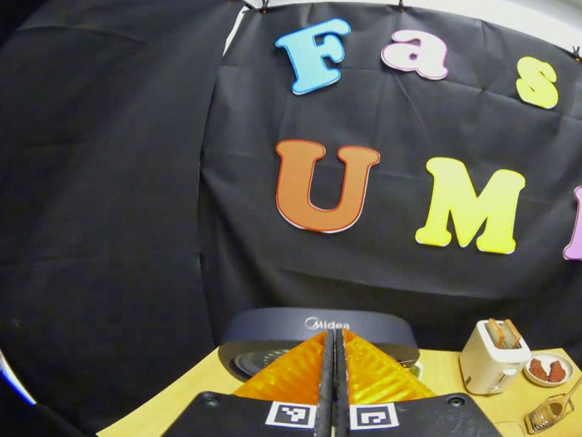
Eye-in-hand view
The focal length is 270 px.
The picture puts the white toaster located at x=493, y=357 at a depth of 33.7 centimeters.
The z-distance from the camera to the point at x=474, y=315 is 63.0 centimeters.
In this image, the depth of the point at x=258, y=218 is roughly 80.1 centimeters.
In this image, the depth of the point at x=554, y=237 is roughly 49.8 centimeters.
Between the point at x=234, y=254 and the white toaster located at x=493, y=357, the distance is 78.8 centimeters.
